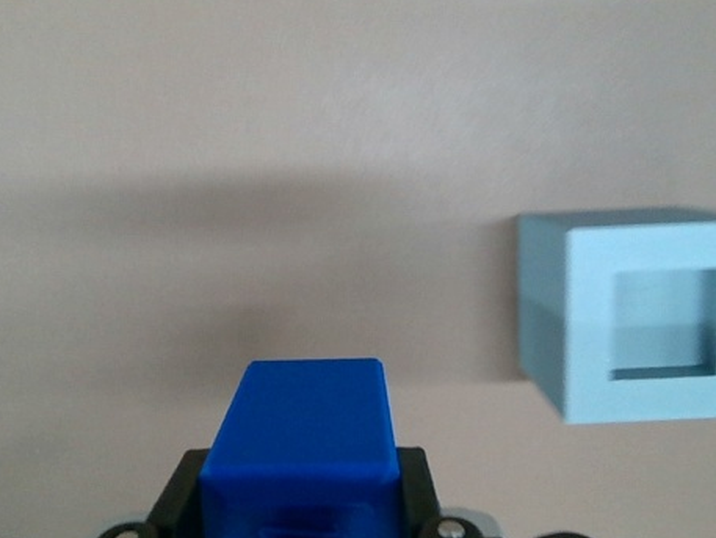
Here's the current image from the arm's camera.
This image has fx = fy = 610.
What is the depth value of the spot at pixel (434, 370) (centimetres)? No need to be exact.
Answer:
36 centimetres
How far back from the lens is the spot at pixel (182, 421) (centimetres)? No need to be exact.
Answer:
36 centimetres
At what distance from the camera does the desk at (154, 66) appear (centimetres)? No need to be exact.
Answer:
32 centimetres
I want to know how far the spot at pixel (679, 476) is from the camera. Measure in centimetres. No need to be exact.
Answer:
37 centimetres
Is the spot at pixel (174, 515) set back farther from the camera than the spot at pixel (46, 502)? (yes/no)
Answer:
no
